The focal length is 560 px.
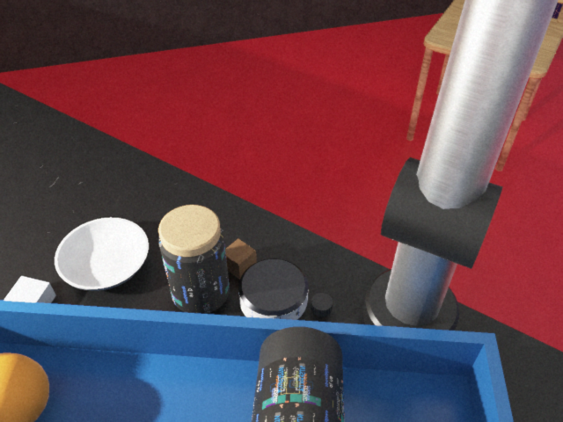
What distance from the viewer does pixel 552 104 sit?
254.2cm

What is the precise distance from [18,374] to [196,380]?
0.183 metres

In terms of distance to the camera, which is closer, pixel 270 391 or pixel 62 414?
pixel 270 391

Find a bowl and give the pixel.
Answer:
[101, 254]

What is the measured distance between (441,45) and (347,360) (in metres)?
1.665

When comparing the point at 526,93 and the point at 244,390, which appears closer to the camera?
the point at 244,390

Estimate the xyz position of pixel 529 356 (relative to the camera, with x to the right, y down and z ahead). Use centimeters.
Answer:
(28.9, 17.0, 65.0)

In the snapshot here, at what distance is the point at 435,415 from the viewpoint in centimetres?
59.8

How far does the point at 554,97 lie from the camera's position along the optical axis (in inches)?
101.53

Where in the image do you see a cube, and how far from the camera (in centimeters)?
(239, 258), 70.8 centimeters

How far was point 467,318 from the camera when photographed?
68.4 cm

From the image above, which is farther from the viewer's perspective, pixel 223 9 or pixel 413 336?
pixel 223 9

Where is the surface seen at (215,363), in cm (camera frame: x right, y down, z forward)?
(-7.5, 17.5, 63.9)

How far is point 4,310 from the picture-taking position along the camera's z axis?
603mm

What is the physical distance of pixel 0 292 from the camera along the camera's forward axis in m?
0.709

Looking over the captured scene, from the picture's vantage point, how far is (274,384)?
0.521 metres

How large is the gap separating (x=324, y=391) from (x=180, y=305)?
23.4 cm

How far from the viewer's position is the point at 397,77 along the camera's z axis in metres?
2.684

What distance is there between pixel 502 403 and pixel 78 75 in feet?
8.543
